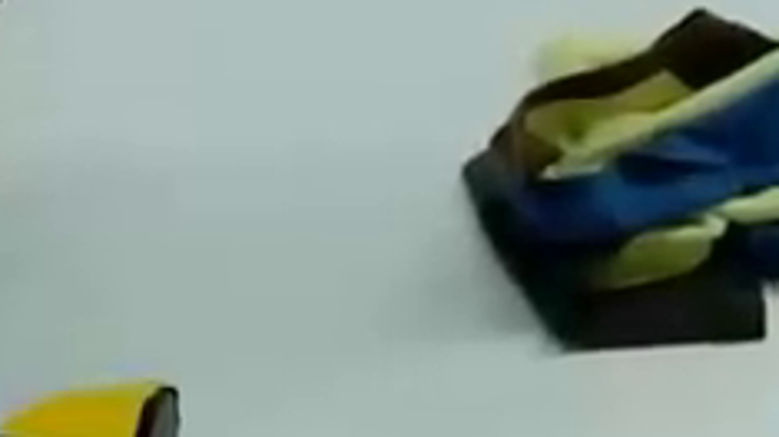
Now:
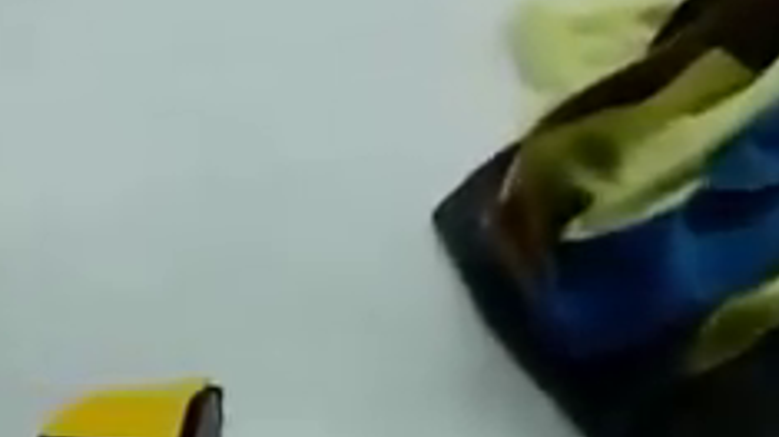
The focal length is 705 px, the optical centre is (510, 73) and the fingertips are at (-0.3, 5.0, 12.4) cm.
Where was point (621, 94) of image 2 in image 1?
[591, 90]
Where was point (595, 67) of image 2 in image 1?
[573, 70]
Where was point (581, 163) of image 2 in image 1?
[561, 132]
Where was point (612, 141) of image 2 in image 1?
[583, 119]
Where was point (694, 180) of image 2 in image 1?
[631, 150]
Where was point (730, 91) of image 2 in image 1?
[675, 100]
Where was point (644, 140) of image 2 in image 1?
[604, 121]
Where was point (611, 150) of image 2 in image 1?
[581, 125]
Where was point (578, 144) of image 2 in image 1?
[561, 119]
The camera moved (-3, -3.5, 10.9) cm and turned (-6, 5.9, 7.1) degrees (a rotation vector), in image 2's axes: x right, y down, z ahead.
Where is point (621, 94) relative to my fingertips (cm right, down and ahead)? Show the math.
Match in image 1: (591, 90)
Lens distortion: small
With the camera's turn undone = (591, 90) rotated by (6, -5.9, -7.1) degrees = (515, 11)
Shift in x = 515 − 621 = -106 px
Pixels from centre = 515 − 510 = 5 px
Depth = (focal length × move right − pixels from centre × move ahead) ÷ shift = (705 × (-3) − 5 × 10.9) ÷ (-106) = (-2115 − 54.5) ÷ (-106) = -2169.5 ÷ (-106) = 20.5 cm
Right of the camera = (x − centre x) × depth ÷ focal length = (621 − 510) × 20.5 ÷ 705 = 3.2 cm
Down from the camera = (y − centre y) × depth ÷ focal length = (94 − 73) × 20.5 ÷ 705 = 0.6 cm
From the fingertips = (right, down, depth) − fingertips = (3.2, 0.6, 20.5) − (-0.3, 5.0, 12.4) = (3.5, -4.4, 8.1) cm
Would closing now pinch that exact spot? no
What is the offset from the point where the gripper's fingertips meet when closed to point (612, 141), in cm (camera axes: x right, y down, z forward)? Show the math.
Match in image 1: (583, 119)
Lens distortion: small
With the camera's turn undone = (583, 119) rotated by (6, -5.9, -7.1) degrees = (511, 40)
Shift in x = 511 − 612 = -101 px
Pixels from centre = 511 − 510 = 1 px
Depth = (focal length × move right − pixels from centre × move ahead) ÷ shift = (705 × (-3) − 1 × 10.9) ÷ (-101) = (-2115 − 10.9) ÷ (-101) = -2125.9 ÷ (-101) = 21.0 cm
Right of the camera = (x − centre x) × depth ÷ focal length = (612 − 510) × 21.0 ÷ 705 = 3.0 cm
Down from the camera = (y − centre y) × depth ÷ focal length = (141 − 73) × 21.0 ÷ 705 = 2.0 cm
From the fingertips = (right, down, depth) − fingertips = (3.0, 2.0, 21.0) − (-0.3, 5.0, 12.4) = (3.3, -3.0, 8.6) cm
Would closing now pinch that exact spot? no
